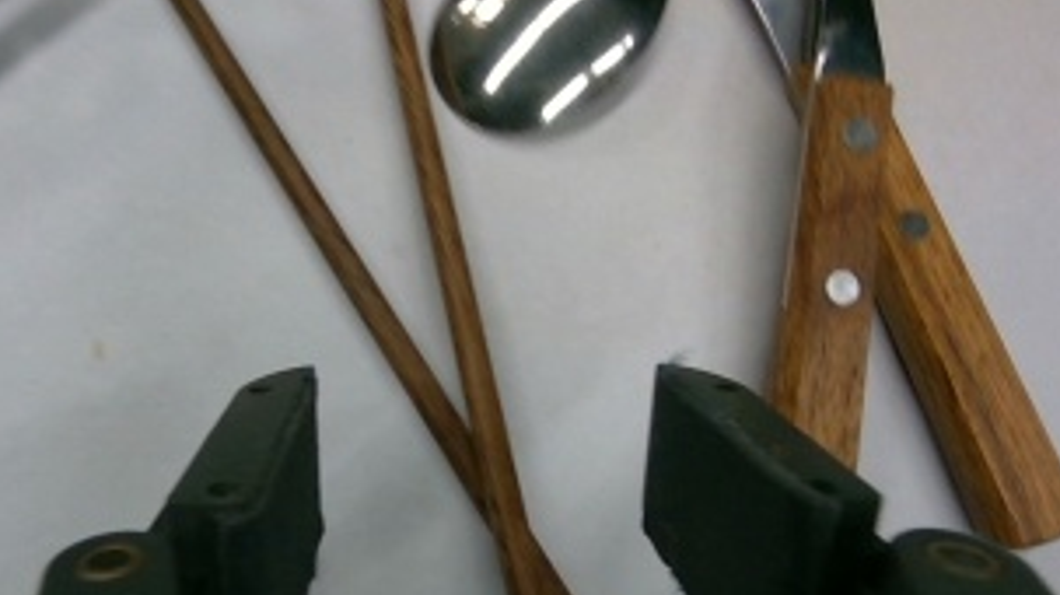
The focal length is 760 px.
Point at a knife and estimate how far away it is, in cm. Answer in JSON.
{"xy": [1019, 498], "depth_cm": 13.5}
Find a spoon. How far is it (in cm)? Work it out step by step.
Position in the image: (550, 15)
Edge pixels: (435, 42), (645, 42)
Size in the image = 645 - 435 = 210 px
Physical size: about 4.2 cm
Distance = focal length * physical size / size in the image = 760 * 4.2 / 210 = 15.2 cm
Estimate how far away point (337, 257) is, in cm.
14.3
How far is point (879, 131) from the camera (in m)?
0.132
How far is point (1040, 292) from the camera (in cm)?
15.2
